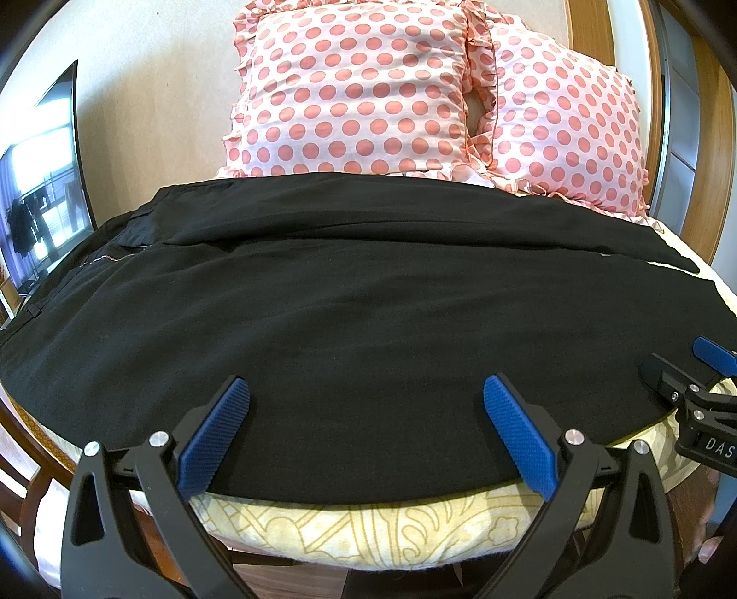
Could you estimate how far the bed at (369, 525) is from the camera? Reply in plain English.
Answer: It's 0.069 m away.
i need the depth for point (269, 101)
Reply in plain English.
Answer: That's 0.371 m.
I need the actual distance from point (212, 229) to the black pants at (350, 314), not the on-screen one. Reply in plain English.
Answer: Close to 0.154 m.
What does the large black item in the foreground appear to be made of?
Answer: It appears to be made of woven fabric.
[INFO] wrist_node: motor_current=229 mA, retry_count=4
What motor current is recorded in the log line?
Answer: 229 mA
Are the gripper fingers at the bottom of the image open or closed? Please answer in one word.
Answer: Open
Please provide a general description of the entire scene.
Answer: A black garment is spread across a surface with a pale yellow patterned cover, and two ruffled polka-dot pillows rest behind it. A screen stands at the left, and wooden trim is visible at the right. Dark gripper fingers with blue pads extend into the lower part of the view.
